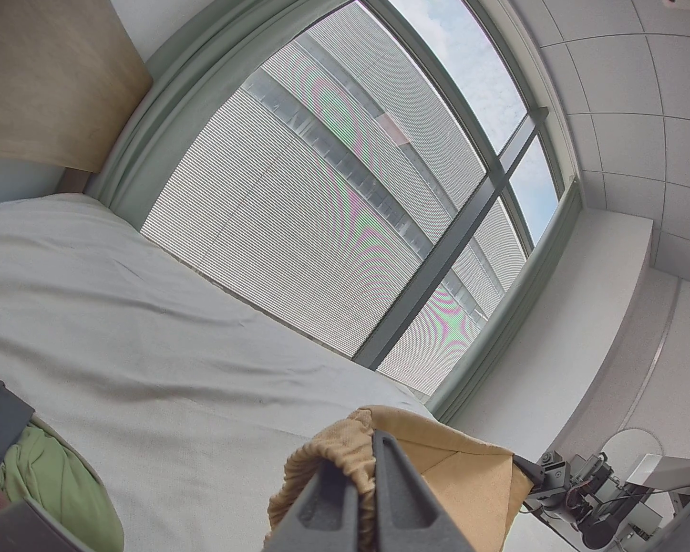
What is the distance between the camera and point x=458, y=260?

Point x=458, y=260 is at a depth of 60.8 in.

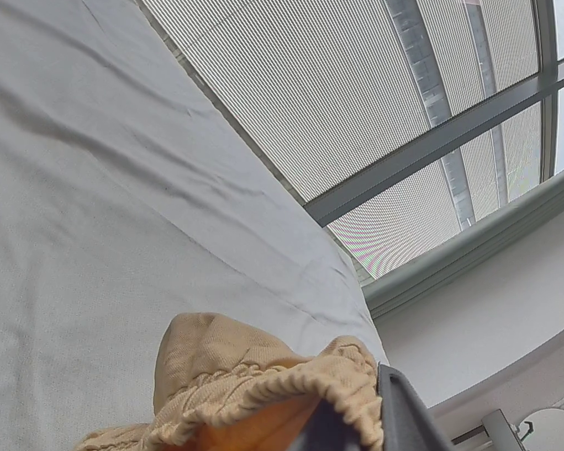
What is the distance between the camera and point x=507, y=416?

Point x=507, y=416 is at a depth of 61.8 in.

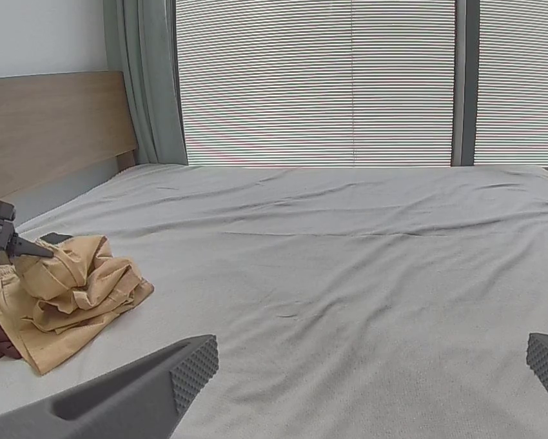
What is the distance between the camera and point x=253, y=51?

Point x=253, y=51 is at a depth of 59.2 in.

